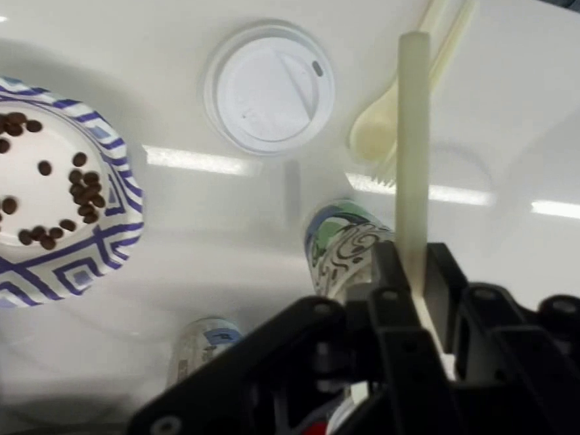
Distance of point <579, 16> from the lens? Tell me briefly. That's 35.9cm.
Need the farther of the pale utensil handle at <414, 145> and the cream spoon at <376, 129> from the camera. Tell me briefly. The cream spoon sits farther back.
Estimate the extra distance from the camera to point <135, 387> compared with the fork at <452, 43>. Tell me briefly. The gap is 7.7cm.
Who's farther from the camera here, the loose white lid at <270, 89> or point <400, 365>? Tell me briefly. The loose white lid at <270, 89>, it's more distant.
What is the distance between the camera and point <103, 220>? Tell me briefly. Somewhere near 33.9cm.
From the camera, how far is point <179, 186>? Tell me briefly. It's 35.3cm away.
Please tell me the depth of point <74, 148> as seen from the camera. Tell me briefly. 32.3cm or so.
